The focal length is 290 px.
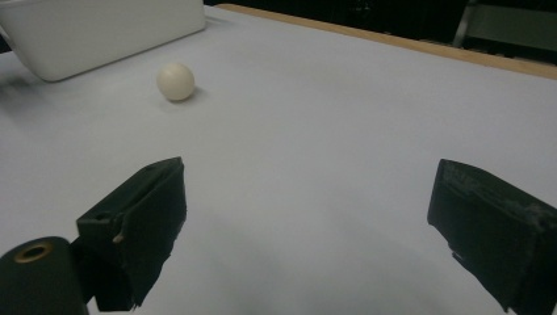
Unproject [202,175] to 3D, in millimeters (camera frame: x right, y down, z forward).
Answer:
(-60, 15, 230)

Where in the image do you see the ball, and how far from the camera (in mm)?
(175, 82), 297 mm

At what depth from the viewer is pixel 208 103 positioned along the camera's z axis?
0.314m

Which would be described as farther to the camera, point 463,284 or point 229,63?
point 229,63

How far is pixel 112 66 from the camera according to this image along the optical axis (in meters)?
0.398

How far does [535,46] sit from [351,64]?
1499mm

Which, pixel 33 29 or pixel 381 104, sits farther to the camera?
pixel 33 29

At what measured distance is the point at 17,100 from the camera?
1.107 ft

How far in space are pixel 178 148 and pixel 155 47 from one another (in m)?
0.270

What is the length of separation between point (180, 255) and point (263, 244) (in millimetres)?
52

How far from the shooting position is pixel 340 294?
157mm

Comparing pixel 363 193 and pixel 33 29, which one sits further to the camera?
pixel 33 29

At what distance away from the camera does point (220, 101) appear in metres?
0.315

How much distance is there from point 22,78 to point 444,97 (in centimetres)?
52.8

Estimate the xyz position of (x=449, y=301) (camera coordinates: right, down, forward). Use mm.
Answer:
(92, 77, 152)

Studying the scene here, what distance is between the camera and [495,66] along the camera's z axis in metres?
0.354

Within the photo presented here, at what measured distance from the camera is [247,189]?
0.712ft

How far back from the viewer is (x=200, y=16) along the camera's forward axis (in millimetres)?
477
